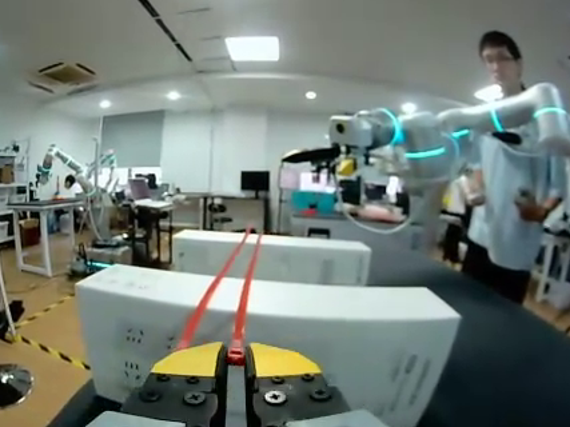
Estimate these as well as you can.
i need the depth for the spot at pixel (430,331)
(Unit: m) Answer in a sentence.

I'd say 0.16 m.

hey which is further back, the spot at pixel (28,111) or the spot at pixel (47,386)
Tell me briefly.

The spot at pixel (28,111), by depth.

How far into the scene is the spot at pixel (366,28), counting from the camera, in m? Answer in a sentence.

The depth is 2.42 m.

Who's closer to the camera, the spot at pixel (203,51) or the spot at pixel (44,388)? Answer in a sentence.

The spot at pixel (44,388) sits closer.

